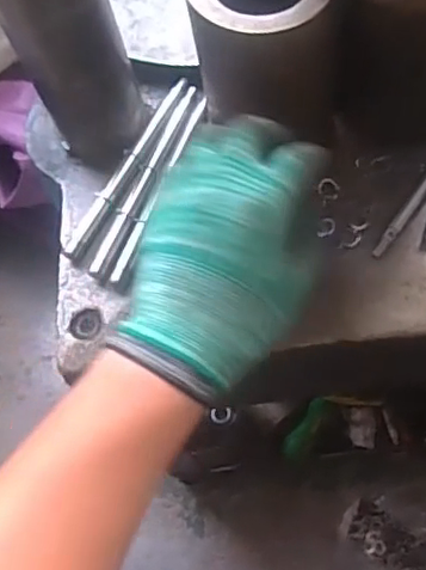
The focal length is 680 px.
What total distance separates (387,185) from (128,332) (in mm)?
220

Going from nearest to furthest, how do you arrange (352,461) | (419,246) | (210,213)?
(210,213), (419,246), (352,461)

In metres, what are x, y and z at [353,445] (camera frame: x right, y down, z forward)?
(0.173, 0.195, 0.809)

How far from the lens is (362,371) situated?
0.78m

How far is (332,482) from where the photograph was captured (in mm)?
808

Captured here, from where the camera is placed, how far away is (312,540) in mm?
792

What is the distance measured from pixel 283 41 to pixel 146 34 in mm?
143

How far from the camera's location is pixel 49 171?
1.694ft

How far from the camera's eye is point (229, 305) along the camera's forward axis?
0.35 m

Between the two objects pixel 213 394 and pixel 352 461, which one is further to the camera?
pixel 352 461

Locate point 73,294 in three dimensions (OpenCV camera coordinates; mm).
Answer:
(-90, 7, 469)

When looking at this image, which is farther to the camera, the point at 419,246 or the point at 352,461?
the point at 352,461

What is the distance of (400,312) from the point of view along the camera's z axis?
1.421 ft

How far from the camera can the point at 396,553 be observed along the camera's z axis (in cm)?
74.2

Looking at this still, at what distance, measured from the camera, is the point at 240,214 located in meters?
0.35

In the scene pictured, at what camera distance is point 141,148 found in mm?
498

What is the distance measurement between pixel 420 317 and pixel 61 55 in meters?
0.27

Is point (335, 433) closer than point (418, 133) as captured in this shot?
No

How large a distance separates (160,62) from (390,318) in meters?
0.26

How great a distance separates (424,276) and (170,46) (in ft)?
0.85

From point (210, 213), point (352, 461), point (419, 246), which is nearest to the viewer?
point (210, 213)

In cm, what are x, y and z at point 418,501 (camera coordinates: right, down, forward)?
(24.0, 25.2, 76.2)

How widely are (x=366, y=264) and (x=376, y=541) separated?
44.4 centimetres
